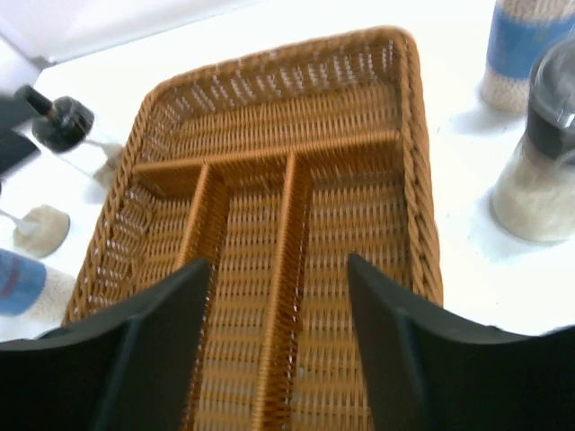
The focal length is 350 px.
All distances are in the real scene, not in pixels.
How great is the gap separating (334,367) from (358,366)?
0.056 ft

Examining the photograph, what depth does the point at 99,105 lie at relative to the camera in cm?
54.4

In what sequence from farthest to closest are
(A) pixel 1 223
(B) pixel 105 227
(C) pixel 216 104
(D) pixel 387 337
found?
(A) pixel 1 223, (C) pixel 216 104, (B) pixel 105 227, (D) pixel 387 337

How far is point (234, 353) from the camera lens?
0.29 m

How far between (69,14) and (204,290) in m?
0.69

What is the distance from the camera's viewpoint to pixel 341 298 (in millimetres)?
275

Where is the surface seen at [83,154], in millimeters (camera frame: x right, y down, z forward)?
(-220, -68, 374)

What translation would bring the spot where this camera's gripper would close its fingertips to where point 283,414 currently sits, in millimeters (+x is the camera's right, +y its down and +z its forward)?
(1, 113, 87)

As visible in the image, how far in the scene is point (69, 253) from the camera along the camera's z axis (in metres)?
0.42

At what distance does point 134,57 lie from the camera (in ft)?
1.88

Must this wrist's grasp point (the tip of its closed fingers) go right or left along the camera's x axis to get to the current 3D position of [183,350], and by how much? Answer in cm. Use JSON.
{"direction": "left", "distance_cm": 2.9}

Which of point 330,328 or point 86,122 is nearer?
point 330,328

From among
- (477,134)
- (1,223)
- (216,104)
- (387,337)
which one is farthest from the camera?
(1,223)

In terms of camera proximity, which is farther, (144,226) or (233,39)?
(233,39)

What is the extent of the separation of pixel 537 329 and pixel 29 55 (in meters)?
0.93

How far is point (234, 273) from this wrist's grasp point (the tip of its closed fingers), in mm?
178

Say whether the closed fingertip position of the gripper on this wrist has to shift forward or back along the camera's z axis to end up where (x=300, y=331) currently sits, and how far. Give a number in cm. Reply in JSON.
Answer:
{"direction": "forward", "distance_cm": 12.4}

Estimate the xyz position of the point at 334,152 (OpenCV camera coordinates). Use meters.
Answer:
(0.037, -0.054, 0.287)

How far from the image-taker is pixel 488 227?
0.27 m

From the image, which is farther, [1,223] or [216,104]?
[1,223]

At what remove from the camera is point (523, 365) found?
0.141ft

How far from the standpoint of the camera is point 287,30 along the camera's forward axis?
0.46 meters

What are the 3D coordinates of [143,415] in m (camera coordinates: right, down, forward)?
(-0.035, 0.047, 0.083)

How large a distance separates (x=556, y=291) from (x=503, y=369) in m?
0.24

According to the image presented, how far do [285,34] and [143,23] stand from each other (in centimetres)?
29.4

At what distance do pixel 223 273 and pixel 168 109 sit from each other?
0.21 m

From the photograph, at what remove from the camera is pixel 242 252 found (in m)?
0.33
